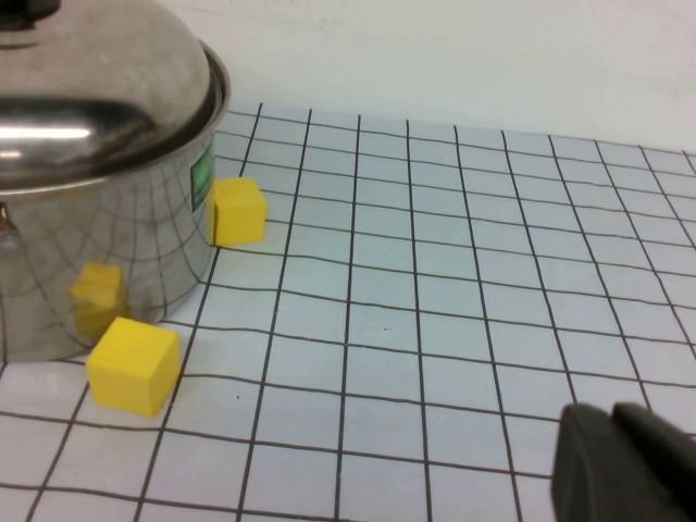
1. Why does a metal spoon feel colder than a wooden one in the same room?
Metal conducts heat away from your hand faster than wood does.
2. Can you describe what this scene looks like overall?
A shiny lidded pot stands at the left on a white surface marked with a grid of dark lines, with yellow blocks close by. A plain pale wall runs along the back. Something dark, probably part of the gripper, shows in the bottom right corner.
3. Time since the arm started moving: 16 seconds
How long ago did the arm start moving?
The arm started moving 16 seconds ago.
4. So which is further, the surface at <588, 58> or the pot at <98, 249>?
the surface at <588, 58>
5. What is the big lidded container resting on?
The white gridded surface
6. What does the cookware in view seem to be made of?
It seems to be made of polished metal, probably stainless steel.
